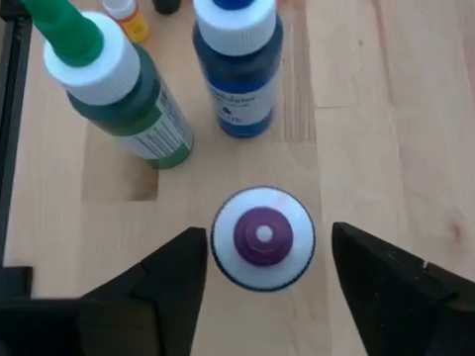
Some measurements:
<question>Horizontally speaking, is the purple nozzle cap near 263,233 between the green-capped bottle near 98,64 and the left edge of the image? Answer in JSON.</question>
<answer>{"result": "no"}</answer>
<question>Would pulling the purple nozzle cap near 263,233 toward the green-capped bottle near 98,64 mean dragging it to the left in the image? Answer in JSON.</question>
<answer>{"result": "yes"}</answer>
